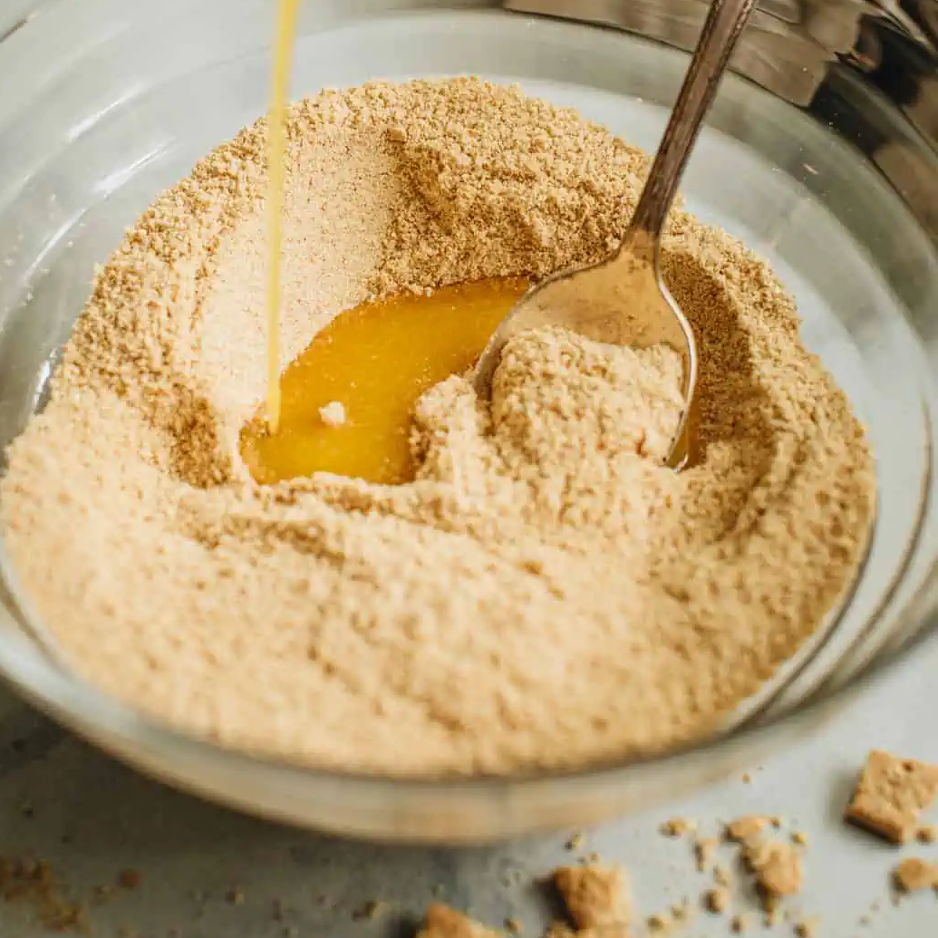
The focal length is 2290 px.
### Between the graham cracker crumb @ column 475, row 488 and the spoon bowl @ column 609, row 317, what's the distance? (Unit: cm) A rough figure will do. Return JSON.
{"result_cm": 6}

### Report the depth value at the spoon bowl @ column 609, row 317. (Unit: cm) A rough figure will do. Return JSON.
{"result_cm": 50}

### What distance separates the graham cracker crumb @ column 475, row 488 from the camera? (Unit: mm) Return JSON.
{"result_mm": 464}

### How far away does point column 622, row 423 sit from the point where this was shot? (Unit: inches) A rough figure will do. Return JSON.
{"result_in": 18}

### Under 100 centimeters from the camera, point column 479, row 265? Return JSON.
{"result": true}

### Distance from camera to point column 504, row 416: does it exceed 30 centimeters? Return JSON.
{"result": true}

